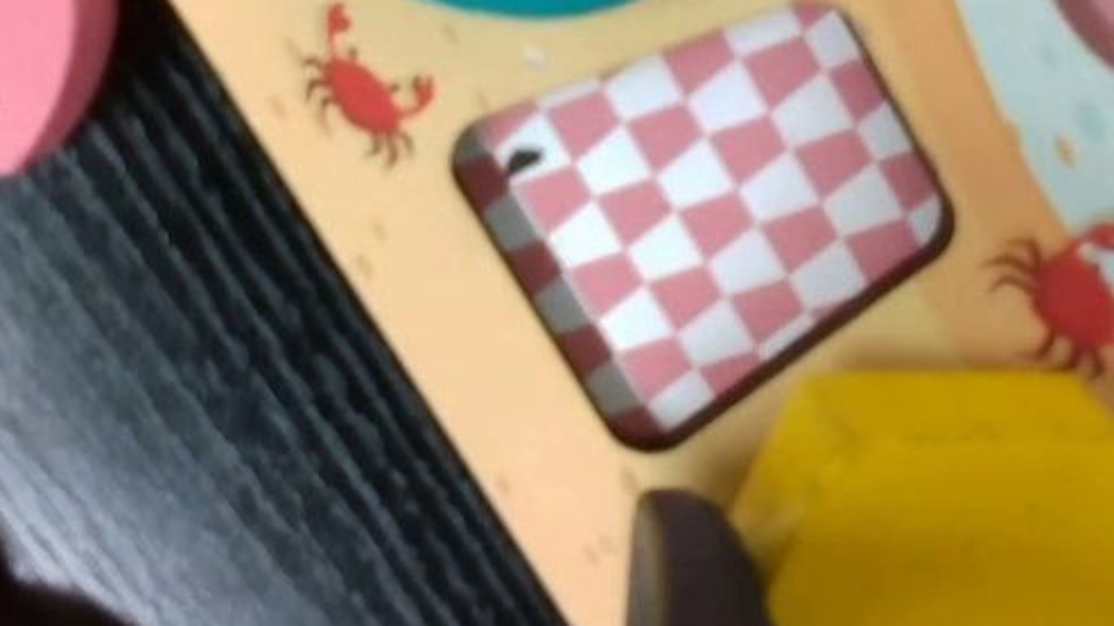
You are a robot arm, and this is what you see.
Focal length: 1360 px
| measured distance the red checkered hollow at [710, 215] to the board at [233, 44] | 1.7in |
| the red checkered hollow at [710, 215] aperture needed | 1.3in |
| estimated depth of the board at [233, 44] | 4.5in |
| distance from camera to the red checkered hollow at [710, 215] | 4.6in |
